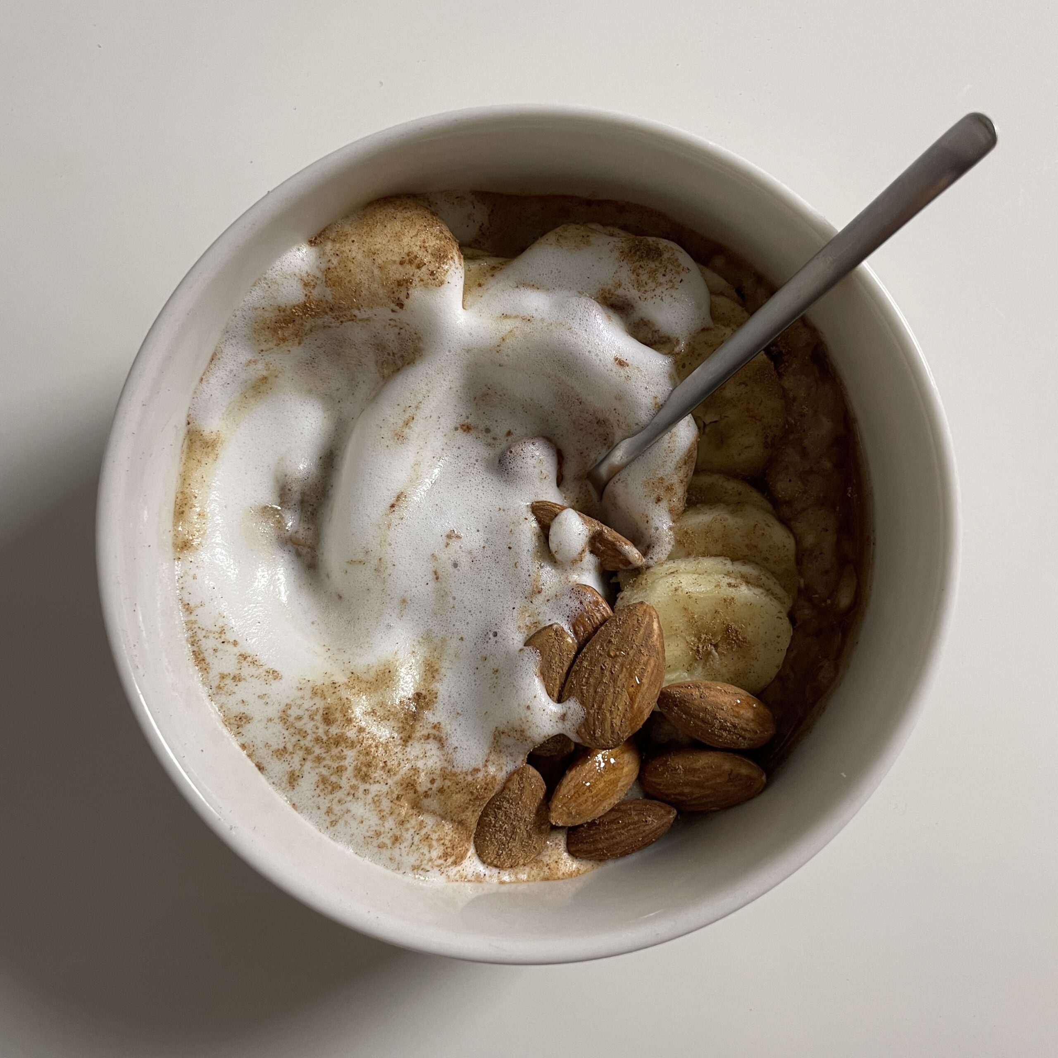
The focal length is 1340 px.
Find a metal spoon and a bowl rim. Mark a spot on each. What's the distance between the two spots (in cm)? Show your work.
Metal spoon: pixel (813, 279), depth ≈ 20.4 cm
Bowl rim: pixel (635, 929), depth ≈ 20.9 cm
Difference across the image ≈ 10.4 cm
Depth difference = 20.9 − 20.4 = 0.5 cm
Straight-line distance = √(difference across the image² + depth difference²) = √(10.4² + 0.5²) = 10.4 cm
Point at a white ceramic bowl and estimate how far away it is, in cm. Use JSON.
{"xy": [689, 856], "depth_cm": 22.7}
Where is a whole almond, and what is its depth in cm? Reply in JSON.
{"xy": [618, 676], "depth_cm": 22.5}
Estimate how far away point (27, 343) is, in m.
0.25
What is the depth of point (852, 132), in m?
0.26
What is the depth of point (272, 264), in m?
0.22
